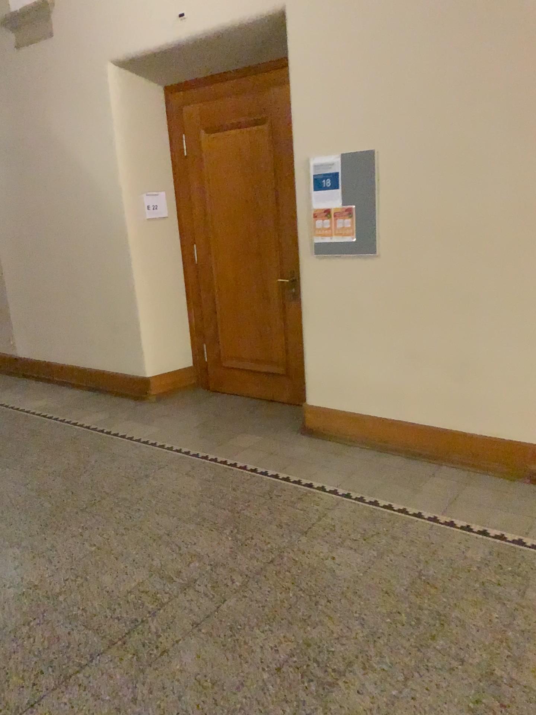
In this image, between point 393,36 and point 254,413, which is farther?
point 254,413

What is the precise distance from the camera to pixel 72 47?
4.62 metres

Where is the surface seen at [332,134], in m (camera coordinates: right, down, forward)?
(0.39, -1.27, 3.50)

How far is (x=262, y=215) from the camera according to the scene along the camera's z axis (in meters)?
4.53

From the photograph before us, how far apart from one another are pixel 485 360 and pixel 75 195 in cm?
358

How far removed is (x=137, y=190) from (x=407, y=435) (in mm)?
2892

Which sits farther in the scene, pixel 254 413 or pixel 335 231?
pixel 254 413

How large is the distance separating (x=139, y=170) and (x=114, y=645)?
3642mm

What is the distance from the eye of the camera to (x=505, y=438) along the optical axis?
3.31m

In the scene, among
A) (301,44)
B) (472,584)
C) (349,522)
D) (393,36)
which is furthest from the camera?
(301,44)

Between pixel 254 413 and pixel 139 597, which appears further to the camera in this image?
pixel 254 413

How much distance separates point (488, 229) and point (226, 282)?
235 centimetres

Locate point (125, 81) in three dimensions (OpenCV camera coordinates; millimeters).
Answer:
(-1102, -2096, 4625)

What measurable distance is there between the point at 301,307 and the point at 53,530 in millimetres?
1999

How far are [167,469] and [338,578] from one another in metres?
1.52

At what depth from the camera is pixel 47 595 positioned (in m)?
2.55

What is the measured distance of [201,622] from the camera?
2312 mm

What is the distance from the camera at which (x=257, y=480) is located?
348cm

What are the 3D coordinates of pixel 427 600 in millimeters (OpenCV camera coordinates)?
(636, 994, 2350)

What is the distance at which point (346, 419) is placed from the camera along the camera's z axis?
12.8ft

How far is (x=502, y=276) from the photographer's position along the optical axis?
3.11 meters

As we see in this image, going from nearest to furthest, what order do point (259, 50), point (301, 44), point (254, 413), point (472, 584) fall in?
point (472, 584) < point (301, 44) < point (259, 50) < point (254, 413)

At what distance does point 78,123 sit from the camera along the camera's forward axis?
15.6ft
